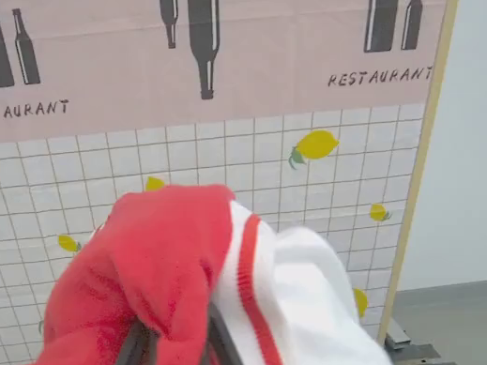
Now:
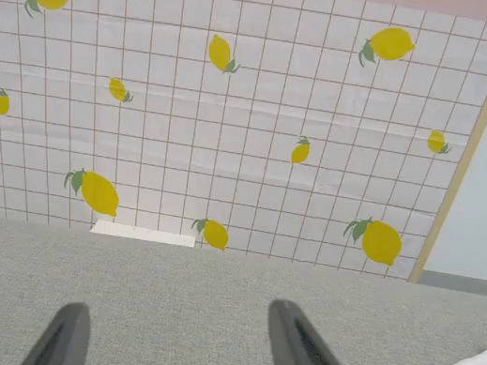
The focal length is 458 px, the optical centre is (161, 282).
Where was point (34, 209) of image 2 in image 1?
[16, 359]
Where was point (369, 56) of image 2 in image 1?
[298, 160]
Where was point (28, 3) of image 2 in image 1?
out of view
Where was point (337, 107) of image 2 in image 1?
[280, 207]
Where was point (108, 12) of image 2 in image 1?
[38, 182]
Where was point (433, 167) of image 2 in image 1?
[380, 232]
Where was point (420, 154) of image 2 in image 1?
[366, 225]
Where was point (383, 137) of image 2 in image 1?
[328, 221]
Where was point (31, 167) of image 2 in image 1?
[2, 326]
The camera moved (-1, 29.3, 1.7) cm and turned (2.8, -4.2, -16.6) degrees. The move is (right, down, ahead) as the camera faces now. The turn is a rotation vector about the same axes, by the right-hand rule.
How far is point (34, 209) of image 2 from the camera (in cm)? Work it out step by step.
Same point in image 1: (16, 359)
Lens distortion: small
With the camera's turn undone = (16, 359) rotated by (-2.8, 4.2, 16.6) degrees = (32, 341)
Parallax in y = 341 - 209 = 132 px
Pixels from centre = 341 - 282 = 59 px
Depth = (focal length * move down - pixels from centre * move ahead) / parallax = (458 * 29.3 - 59 * 1.7) / 132 = (13419.4 - 100.3) / 132 = 13319.1 / 132 = 100.9 cm
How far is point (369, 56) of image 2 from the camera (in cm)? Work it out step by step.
Same point in image 1: (298, 160)
Lens distortion: small
With the camera's turn undone = (298, 160) rotated by (-2.8, 4.2, 16.6) degrees = (360, 230)
Parallax in y = 230 - 56 = 174 px
Pixels from centre = 230 - 282 = -52 px
Depth = (focal length * move down - pixels from centre * move ahead) / parallax = (458 * 29.3 - (-52) * 1.7) / 174 = (13419.4 - (-88.4)) / 174 = 13507.8 / 174 = 77.6 cm
